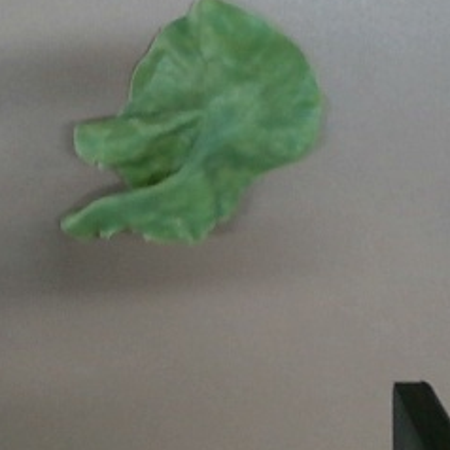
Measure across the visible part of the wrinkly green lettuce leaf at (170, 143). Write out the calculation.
True span ≈ 14.1 cm
Edge pixels: (65, 232), (292, 43)
Span in pixels = √((292 − 65)² + (232 − 43)²) = 295 px
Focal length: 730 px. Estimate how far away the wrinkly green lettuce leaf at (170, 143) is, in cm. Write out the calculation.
Depth = focal length × true span / span in pixels = 730 × 14.1 / 295 = 34.9 cm
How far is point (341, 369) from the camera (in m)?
0.364
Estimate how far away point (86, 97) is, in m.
0.347
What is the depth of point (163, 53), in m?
0.339
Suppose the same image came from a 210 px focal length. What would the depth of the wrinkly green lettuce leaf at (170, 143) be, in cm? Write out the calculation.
Depth = focal length × true span / span in pixels = 210 × 14.1 / 295 = 10.0 cm
